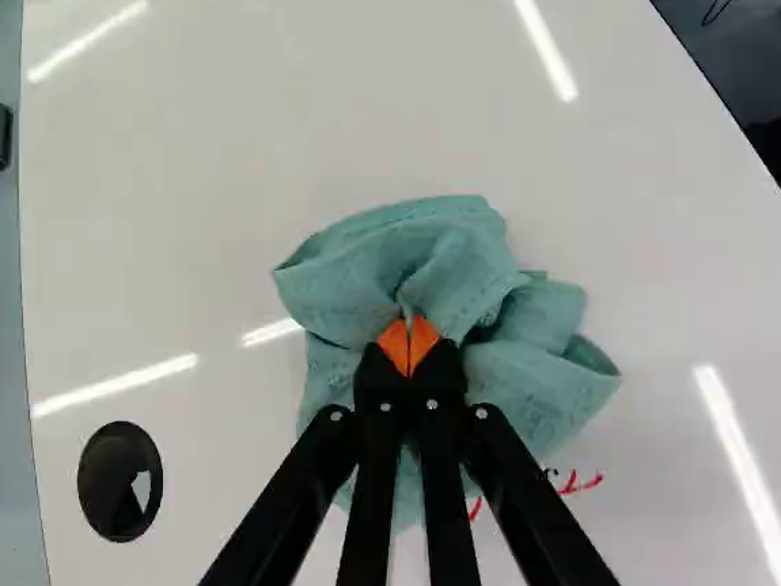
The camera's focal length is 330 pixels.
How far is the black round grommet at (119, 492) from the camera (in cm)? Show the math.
Actual size ≈ 8.6 cm
Endpoints: (119, 422), (119, 543)
Apparent size = 543 - 422 = 121 px
Distance = focal length * actual size / apparent size = 330 * 8.6 / 121 = 23.5 cm
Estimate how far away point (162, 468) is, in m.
0.233
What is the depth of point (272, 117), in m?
0.269
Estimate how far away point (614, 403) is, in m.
0.186
